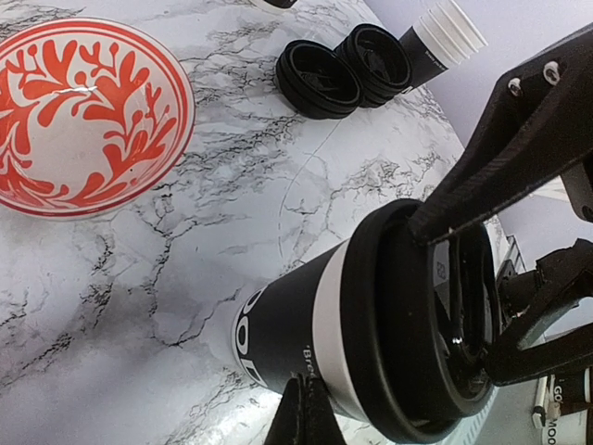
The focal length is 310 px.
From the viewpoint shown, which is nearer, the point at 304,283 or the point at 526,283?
the point at 304,283

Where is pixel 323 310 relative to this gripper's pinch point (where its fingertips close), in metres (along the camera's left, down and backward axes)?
(-0.006, -0.028, -0.001)

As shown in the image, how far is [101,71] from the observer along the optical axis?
13.8 centimetres

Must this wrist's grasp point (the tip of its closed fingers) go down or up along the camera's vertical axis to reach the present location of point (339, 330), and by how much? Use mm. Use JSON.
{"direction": "up", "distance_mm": 24}

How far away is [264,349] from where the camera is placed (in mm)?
125

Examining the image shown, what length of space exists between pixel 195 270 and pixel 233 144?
0.098 metres

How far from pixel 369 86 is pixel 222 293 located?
25.6 centimetres

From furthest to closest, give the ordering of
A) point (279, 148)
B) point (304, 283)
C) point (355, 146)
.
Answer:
point (355, 146), point (279, 148), point (304, 283)

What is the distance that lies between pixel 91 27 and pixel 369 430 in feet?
1.039

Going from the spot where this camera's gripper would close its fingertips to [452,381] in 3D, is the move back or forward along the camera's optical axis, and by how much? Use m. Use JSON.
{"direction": "back", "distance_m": 0.018}

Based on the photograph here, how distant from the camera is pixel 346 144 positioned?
303 mm

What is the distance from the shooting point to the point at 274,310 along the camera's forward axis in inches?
4.87

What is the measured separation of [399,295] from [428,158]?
15.14 inches

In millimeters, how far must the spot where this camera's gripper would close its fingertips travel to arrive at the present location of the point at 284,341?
22

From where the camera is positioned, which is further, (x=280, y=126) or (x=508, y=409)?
(x=508, y=409)

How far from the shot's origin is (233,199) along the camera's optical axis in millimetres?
203

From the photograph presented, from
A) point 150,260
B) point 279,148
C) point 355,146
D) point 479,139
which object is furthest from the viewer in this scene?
point 355,146

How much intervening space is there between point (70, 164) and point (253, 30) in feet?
0.811

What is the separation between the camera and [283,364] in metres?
0.111

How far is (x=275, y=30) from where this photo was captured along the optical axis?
0.312 metres

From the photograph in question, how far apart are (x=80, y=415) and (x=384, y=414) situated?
0.139 meters

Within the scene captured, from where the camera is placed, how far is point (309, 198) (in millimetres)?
244

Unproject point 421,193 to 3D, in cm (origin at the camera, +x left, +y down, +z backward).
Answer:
(-14.3, -4.3, -35.9)

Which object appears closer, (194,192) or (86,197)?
(86,197)

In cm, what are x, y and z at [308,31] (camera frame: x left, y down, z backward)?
(-0.7, -25.6, -35.3)

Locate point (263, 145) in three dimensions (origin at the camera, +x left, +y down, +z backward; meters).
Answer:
(0.030, -0.065, -0.236)

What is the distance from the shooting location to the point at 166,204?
0.174 m
